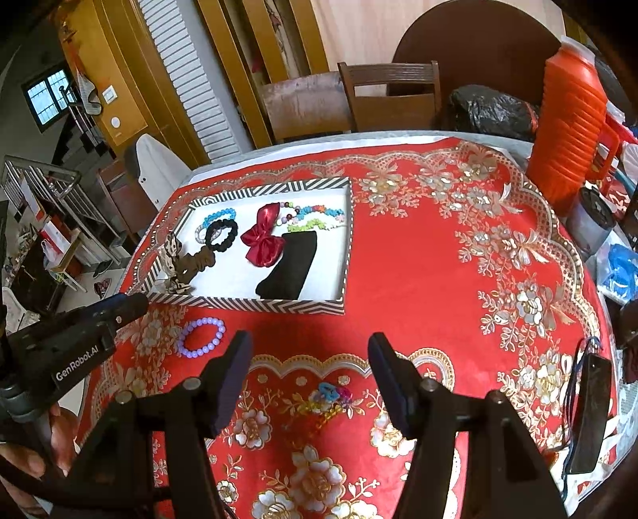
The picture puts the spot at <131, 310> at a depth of 14.8 cm.
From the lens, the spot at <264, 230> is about 36.4 cm away.
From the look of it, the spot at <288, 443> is 20.5 cm from the camera.
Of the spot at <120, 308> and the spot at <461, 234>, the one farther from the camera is the spot at <461, 234>.
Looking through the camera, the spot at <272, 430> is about 21.6 cm away.
